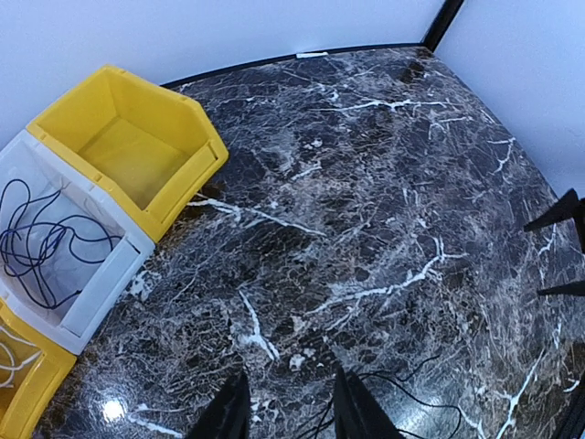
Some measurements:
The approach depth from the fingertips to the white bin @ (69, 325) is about 8.3 cm.
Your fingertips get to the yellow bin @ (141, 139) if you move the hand 17.3 cm to the left, 3.8 cm up and 28.1 cm forward.
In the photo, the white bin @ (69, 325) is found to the left of the gripper.
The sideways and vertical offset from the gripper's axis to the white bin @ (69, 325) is 17.2 cm to the left and 6.8 cm down.
